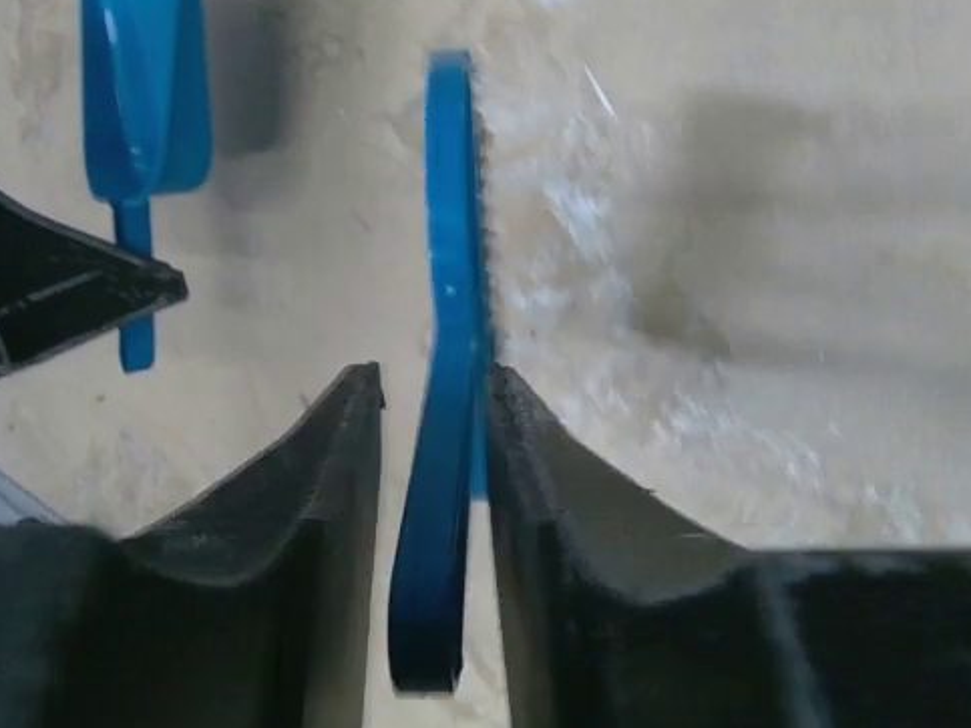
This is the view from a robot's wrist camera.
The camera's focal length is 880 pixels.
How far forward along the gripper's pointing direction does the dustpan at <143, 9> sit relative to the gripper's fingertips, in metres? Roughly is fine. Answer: About 0.22 m
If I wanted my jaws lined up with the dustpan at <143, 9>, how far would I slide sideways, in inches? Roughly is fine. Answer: 4 in to the left
